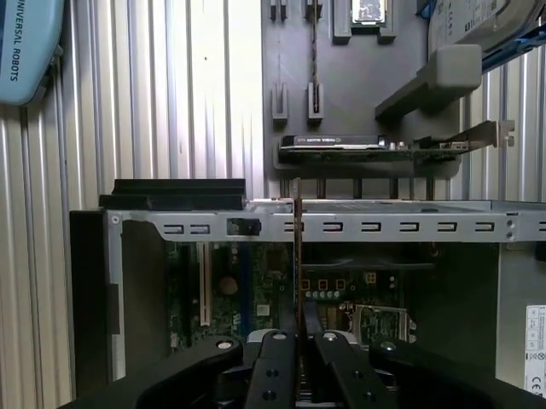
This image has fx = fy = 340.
Input: Which one is more distant from the lens: the surface at (66, 161) or the surface at (270, 221)?
Output: The surface at (66, 161).
Input: How far does the surface at (88, 70) lie from the point of view of this shot, in cm?
Output: 35.3 cm.
Input: Check whether the distance from the camera to the surface at (103, 281) exceeds 9 cm. (Y/N)
Output: Y.
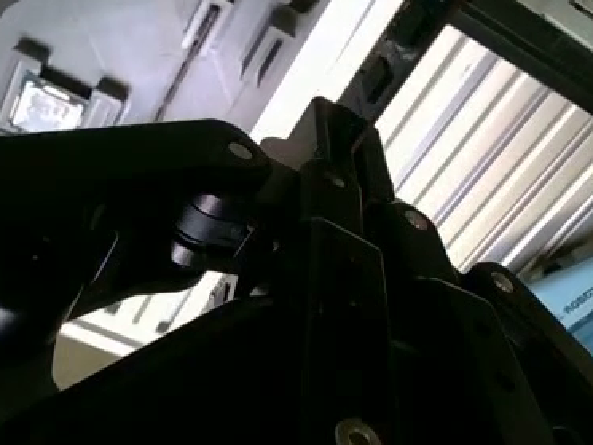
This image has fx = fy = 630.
Input: Which one is more distant from the lens: the surface at (577, 192) or the surface at (353, 436)?
Output: The surface at (577, 192).
Input: How far does the surface at (176, 353) lie from the point of view of this shot, in cm?
Output: 7.5 cm.
Input: Check whether the distance from the camera to the surface at (262, 109) exceeds 89 cm. (Y/N)
Output: N.
